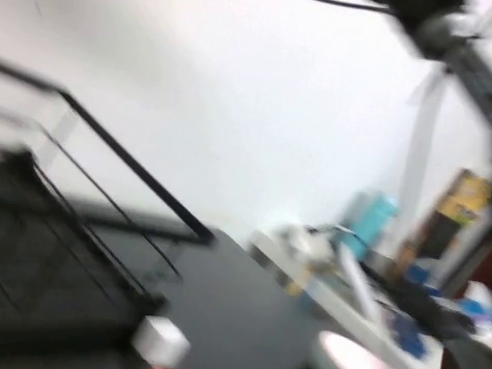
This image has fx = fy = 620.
the white block at x=160, y=342 how wide
Give it in cm. Format: JSON
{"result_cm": 4.7}
